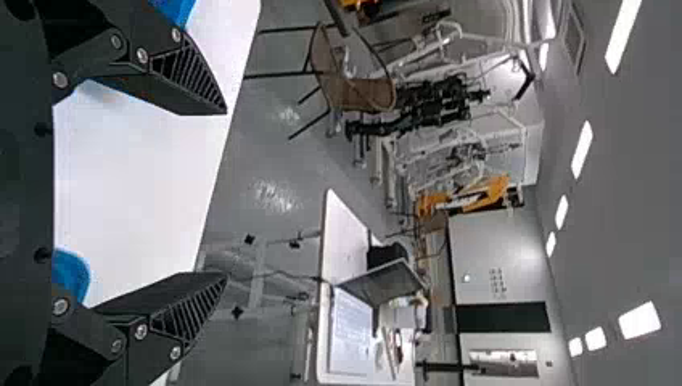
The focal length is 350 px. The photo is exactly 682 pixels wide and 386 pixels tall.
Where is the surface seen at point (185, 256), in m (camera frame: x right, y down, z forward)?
(-0.235, 0.095, 0.510)

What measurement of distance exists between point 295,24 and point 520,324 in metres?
9.179

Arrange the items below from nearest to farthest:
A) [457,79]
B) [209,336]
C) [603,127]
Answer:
[209,336] → [457,79] → [603,127]

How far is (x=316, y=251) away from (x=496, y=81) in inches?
169.29

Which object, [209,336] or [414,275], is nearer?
[414,275]

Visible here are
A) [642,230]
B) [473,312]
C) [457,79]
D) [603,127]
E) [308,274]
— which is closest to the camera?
[308,274]

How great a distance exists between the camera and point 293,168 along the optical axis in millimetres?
2462

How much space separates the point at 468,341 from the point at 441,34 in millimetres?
8305

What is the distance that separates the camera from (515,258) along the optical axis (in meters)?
9.507

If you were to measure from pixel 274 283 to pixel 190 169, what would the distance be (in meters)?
1.646

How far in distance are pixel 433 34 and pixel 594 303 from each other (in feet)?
17.573

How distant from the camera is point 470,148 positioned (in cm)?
404.8

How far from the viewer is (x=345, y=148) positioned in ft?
11.314

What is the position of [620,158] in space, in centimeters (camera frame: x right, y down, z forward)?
(309.4, -37.4, 391.5)

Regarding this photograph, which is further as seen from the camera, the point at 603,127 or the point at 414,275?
the point at 603,127

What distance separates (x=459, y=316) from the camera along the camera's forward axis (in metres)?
9.569

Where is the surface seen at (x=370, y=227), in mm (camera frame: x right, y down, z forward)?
(269, 401, 3881)

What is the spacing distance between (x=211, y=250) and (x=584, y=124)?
5.261 m

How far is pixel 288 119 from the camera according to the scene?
2488 mm

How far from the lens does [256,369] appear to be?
5.737 feet

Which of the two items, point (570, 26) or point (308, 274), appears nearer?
point (308, 274)

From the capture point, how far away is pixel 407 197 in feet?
18.994

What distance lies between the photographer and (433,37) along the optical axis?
3490 mm
